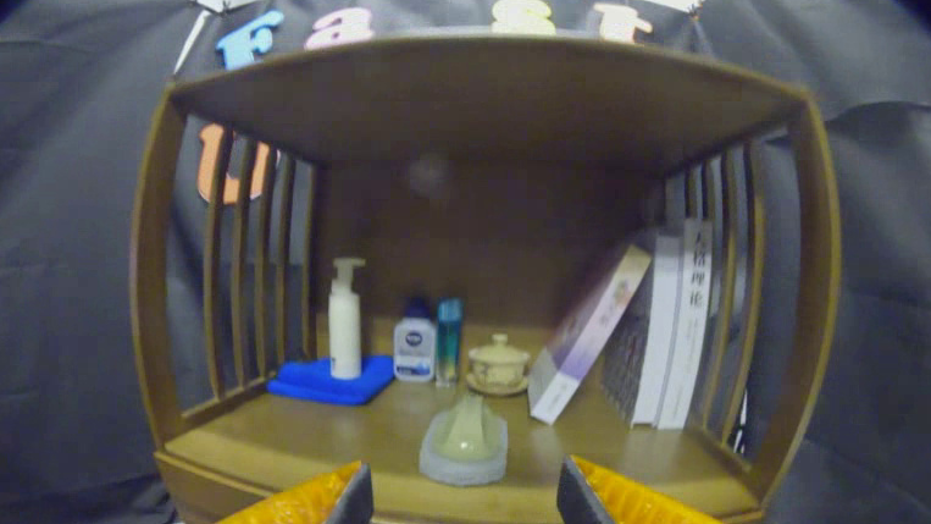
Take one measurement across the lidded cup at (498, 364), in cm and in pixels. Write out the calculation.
Real size ~ 7.9 cm
Edge pixels: (469, 360), (528, 369)
Apparent size = sqrt((528 - 469)**2 + (369 - 360)**2) = 60 px
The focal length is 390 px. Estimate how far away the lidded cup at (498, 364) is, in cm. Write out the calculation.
Depth = focal length * real size / apparent size = 390 * 7.9 / 60 = 51.4 cm
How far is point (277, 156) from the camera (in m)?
0.456
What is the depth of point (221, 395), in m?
0.381
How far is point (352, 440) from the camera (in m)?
0.360
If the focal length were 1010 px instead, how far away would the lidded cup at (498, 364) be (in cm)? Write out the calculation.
Depth = focal length * real size / apparent size = 1010 * 7.9 / 60 = 133.0 cm
